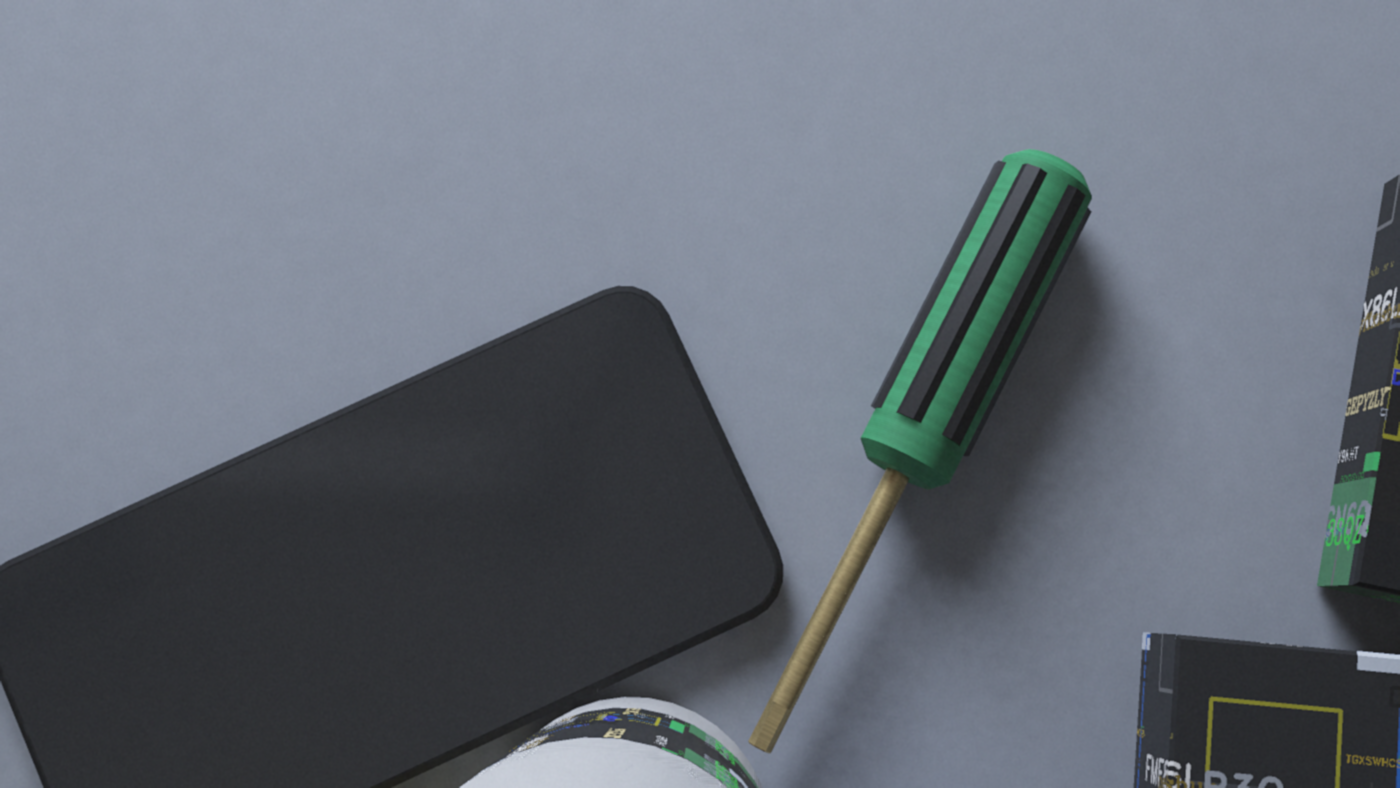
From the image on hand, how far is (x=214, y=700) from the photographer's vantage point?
35.8 cm

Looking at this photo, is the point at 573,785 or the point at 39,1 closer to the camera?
the point at 573,785

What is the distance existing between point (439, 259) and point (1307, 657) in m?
0.199

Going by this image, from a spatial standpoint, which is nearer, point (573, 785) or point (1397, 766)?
point (573, 785)

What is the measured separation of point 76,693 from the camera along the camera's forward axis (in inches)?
14.12

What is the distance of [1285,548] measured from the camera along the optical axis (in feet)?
1.210

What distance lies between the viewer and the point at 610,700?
1.179 ft

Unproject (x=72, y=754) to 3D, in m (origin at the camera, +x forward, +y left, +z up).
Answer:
(0.357, 0.131, -0.075)

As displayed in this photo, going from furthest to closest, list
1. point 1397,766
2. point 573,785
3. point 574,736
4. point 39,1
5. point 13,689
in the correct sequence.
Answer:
point 39,1 > point 13,689 > point 1397,766 > point 574,736 > point 573,785

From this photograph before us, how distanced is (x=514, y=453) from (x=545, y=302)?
0.035 m

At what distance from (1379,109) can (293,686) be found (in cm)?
26.7

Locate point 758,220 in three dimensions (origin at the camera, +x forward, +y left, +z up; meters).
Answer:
(0.379, -0.013, 0.038)

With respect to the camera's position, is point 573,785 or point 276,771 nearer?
point 573,785

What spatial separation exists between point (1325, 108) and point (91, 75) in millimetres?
275

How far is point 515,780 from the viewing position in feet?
0.731

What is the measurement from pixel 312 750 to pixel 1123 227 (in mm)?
207

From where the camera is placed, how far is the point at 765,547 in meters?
0.361

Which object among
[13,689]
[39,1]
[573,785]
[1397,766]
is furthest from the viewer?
[39,1]

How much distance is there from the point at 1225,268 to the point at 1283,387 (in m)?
0.029

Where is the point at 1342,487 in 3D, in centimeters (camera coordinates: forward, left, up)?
(36.4, -13.6, -2.0)

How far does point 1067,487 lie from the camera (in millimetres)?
371

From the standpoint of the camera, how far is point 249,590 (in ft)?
1.185

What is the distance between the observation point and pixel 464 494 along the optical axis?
14.30 inches
